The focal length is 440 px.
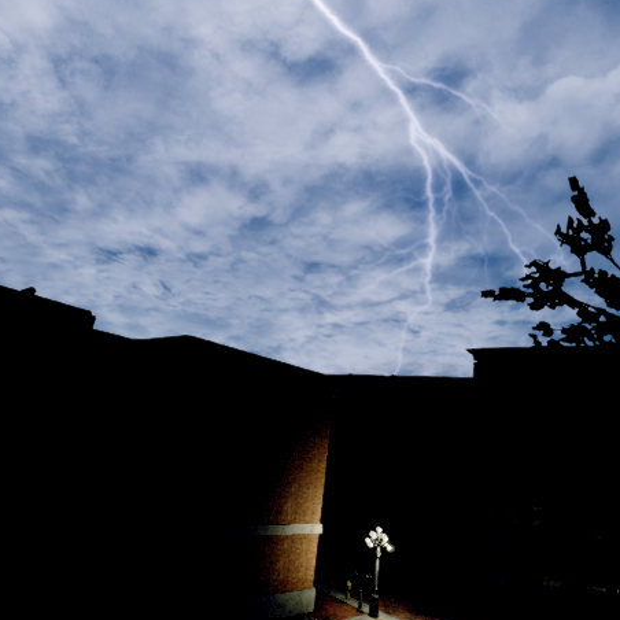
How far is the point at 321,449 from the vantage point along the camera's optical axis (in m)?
23.1

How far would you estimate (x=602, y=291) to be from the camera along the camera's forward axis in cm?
441

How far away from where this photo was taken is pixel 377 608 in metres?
22.3

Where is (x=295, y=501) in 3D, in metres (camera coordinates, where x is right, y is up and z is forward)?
(-0.80, -8.69, 21.60)

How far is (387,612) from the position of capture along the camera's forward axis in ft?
77.6

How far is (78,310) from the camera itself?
33.6m

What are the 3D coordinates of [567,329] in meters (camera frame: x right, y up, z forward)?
(2.29, -0.13, 4.10)

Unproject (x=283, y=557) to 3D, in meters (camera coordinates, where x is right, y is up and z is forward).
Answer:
(-1.32, -10.77, 20.81)

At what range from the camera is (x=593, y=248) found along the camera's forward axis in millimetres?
4244

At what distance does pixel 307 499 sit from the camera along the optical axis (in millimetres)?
22161

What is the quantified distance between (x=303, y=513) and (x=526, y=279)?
20.0 meters

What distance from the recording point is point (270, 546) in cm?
2035

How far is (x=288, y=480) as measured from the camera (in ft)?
70.1
